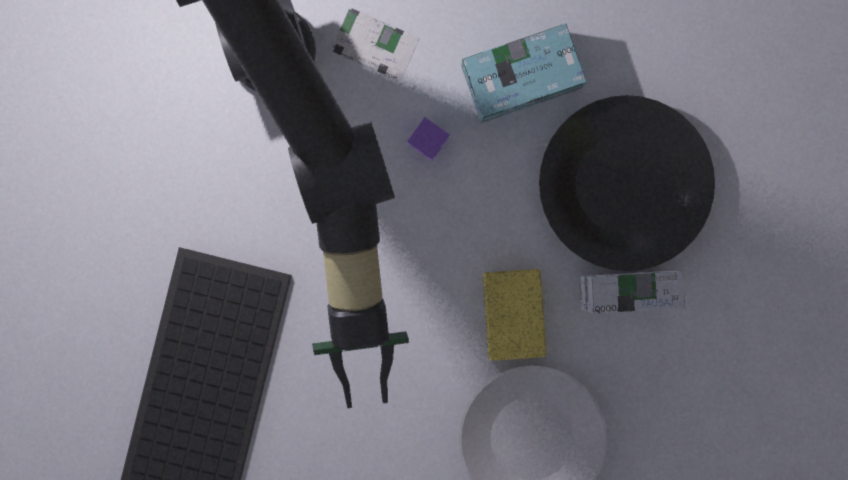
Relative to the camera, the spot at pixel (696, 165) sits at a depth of 2.04m.
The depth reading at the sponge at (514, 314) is 2.03m.
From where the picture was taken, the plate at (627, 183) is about 2.06m away.
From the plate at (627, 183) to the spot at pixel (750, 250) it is 0.16m.
